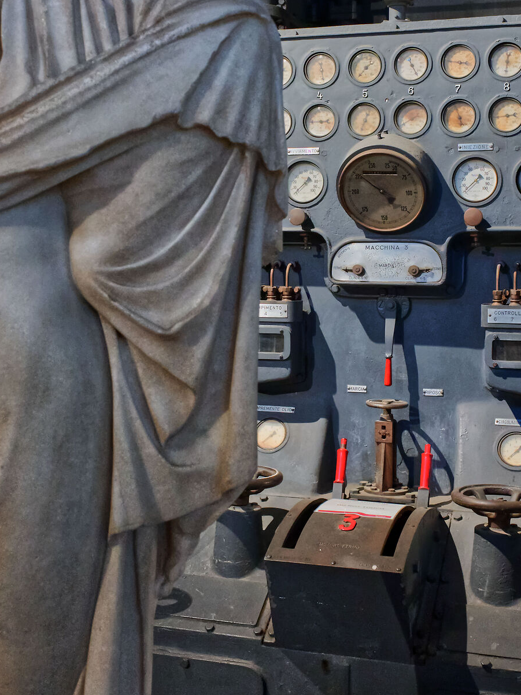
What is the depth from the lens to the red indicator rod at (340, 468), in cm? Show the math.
Edges: (343, 438), (337, 499)
True size across the view ≈ 21.0 cm
Apparent size = √((343 - 337)² + (499 - 438)²) = 61 px
Focal length ≈ 1080 px
Distance = focal length × true size / apparent size = 1080 × 21.0 / 61 = 371.8 cm
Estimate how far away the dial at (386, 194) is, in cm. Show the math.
Edges: (337, 189), (426, 189)
True size across the view ≈ 27.1 cm
Apparent size = 426 - 337 = 89 px
Distance = focal length × true size / apparent size = 1080 × 27.1 / 89 = 328.9 cm
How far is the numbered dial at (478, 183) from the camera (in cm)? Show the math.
Edges: (452, 179), (498, 179)
True size across the view ≈ 13.8 cm
Apparent size = 498 - 452 = 46 px
Distance = focal length × true size / apparent size = 1080 × 13.8 / 46 = 324.0 cm
